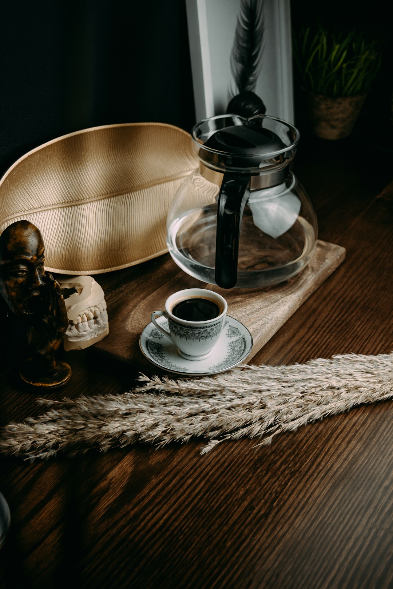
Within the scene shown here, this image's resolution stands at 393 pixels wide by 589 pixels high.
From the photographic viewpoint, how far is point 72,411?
581mm

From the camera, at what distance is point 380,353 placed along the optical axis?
2.30 ft

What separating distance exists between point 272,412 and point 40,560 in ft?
0.92

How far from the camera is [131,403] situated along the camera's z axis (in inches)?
23.3

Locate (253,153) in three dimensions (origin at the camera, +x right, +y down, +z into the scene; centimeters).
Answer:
(8, -19, 69)

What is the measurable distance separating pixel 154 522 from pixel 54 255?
0.41 m

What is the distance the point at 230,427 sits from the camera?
1.90 ft

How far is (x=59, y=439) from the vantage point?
1.82 ft

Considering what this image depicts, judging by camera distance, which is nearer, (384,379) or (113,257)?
(384,379)

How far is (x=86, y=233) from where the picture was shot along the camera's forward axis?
0.79 meters

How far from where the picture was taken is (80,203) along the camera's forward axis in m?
0.79

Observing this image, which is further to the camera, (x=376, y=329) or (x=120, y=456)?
(x=376, y=329)

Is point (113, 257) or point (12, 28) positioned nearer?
point (12, 28)

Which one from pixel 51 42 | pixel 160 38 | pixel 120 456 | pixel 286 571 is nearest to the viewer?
pixel 286 571

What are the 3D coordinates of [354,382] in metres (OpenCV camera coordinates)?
(0.19, 0.11, 0.62)

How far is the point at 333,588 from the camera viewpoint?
0.45 m

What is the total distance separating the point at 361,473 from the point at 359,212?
63 cm

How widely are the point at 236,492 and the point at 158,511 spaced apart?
0.26 feet

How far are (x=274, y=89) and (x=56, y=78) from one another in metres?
0.56

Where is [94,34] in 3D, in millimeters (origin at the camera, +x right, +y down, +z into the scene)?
(-150, -384, 766)

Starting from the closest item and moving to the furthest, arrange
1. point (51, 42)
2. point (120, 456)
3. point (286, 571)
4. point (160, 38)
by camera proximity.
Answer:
point (286, 571), point (120, 456), point (51, 42), point (160, 38)

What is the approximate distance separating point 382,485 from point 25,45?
26.7 inches

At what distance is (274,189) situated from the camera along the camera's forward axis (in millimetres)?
798
